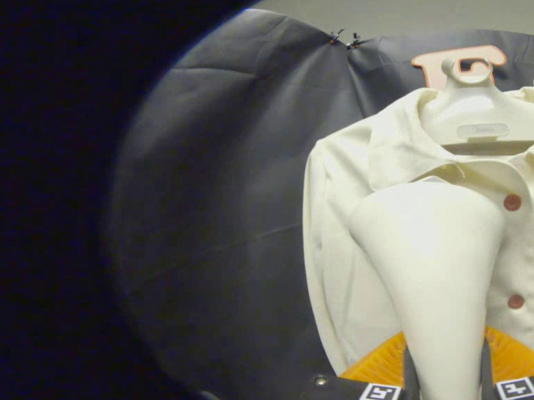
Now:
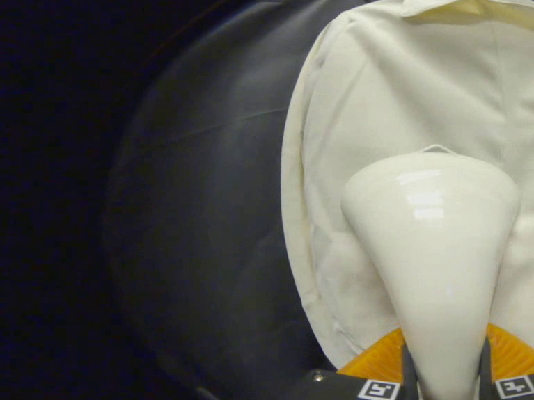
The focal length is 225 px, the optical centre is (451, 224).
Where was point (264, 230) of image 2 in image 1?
[304, 324]
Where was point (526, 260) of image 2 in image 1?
hidden
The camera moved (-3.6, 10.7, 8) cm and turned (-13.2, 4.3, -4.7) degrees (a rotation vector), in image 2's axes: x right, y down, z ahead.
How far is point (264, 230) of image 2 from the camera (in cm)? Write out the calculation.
In image 1: (304, 324)
Lens distortion: too large to triangulate
Depth by eye ≈ 24.7 cm
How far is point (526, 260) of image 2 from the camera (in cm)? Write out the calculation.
In image 1: hidden, so can't triangulate
Depth by eye ≈ 14.5 cm
